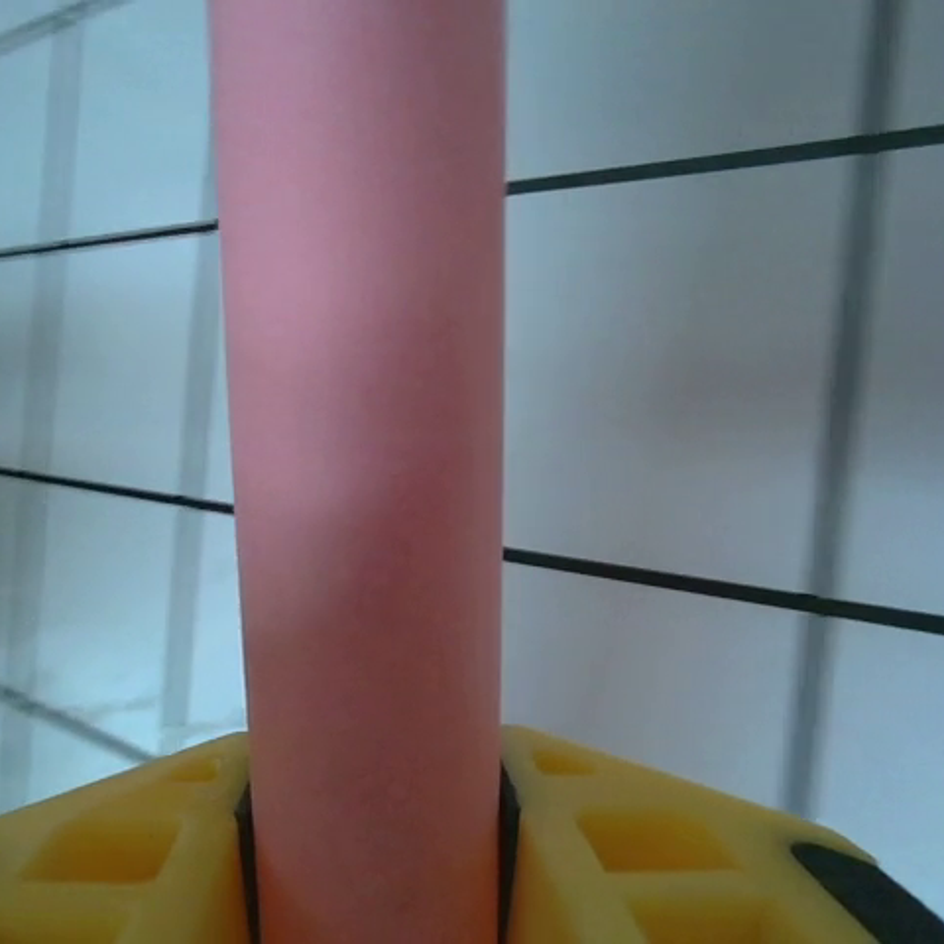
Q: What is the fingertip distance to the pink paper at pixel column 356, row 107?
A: The pink paper at pixel column 356, row 107 is located 72 millimeters from the end effector's fingertips.
